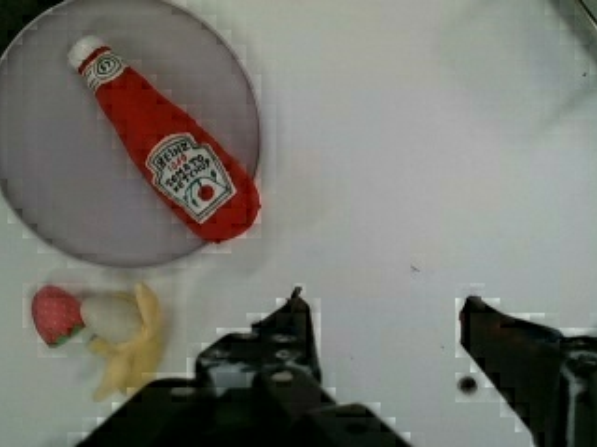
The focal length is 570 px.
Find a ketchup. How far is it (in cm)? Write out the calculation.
Pixel: (161, 155)
Endpoints: (72, 54), (246, 228)
Span in pixels = sqrt((246 - 72)^2 + (228 - 54)^2) = 246 px
Actual span ≈ 22.1 cm
Distance = focal length * actual span / span in pixels = 570 * 22.1 / 246 = 51.2 cm
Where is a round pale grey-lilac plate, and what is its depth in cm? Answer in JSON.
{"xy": [49, 176], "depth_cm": 53.5}
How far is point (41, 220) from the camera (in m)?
0.535
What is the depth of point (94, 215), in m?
0.537
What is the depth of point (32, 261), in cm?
54.8
